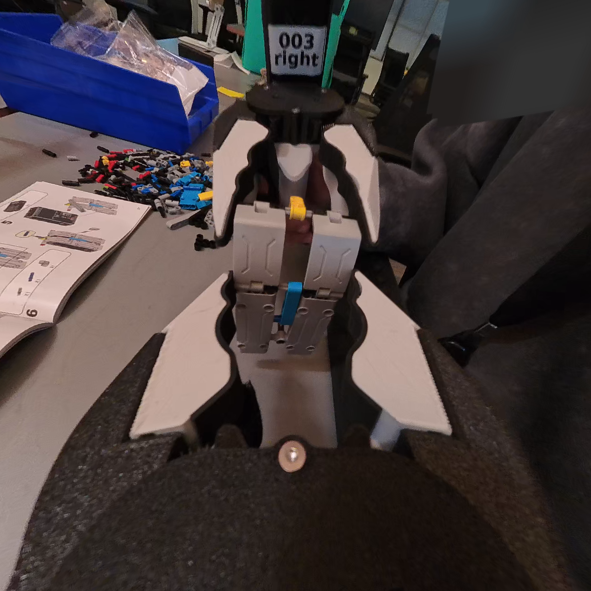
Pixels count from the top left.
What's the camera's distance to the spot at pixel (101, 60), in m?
Approx. 0.37 meters

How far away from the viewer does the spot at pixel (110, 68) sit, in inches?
Approx. 14 inches

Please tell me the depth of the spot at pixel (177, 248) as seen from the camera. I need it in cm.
Approx. 29 centimeters

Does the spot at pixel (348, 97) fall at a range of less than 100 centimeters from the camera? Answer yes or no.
No

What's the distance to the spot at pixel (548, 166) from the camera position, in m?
Approx. 0.19 meters

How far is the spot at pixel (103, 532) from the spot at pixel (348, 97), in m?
Approx. 3.60 meters

